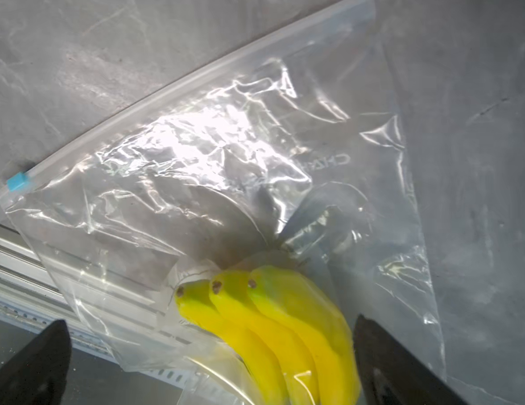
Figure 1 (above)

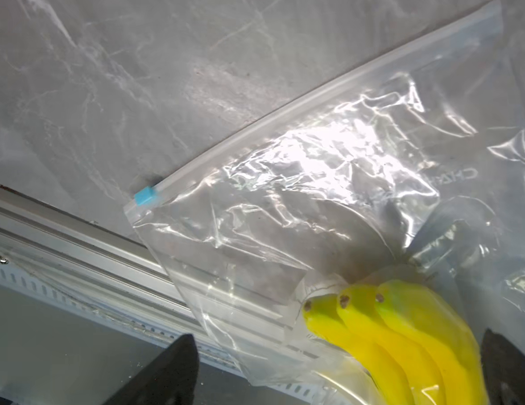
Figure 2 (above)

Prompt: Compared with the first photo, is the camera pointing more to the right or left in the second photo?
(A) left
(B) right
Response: (A) left

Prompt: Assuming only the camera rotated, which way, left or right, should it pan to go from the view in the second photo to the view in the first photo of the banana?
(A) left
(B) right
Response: (B) right

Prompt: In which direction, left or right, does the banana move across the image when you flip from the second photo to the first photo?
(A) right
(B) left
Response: (B) left

